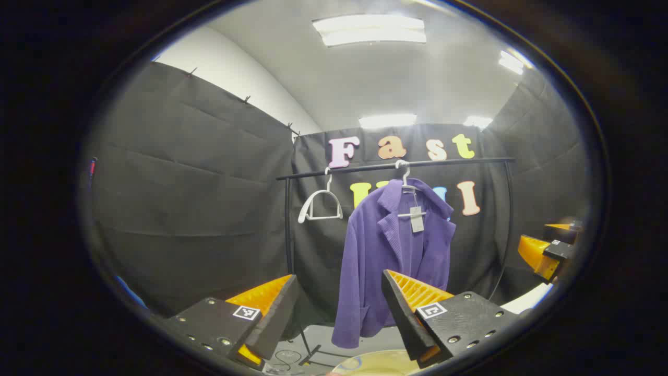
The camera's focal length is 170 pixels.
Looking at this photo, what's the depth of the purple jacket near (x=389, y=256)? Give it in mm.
411 mm
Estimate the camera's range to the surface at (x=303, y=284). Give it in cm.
113.9 cm
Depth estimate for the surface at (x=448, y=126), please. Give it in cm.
112.6 cm
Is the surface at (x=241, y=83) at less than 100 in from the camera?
yes
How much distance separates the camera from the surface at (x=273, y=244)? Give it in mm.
1153 mm
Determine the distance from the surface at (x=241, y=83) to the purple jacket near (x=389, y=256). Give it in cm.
211.6 cm
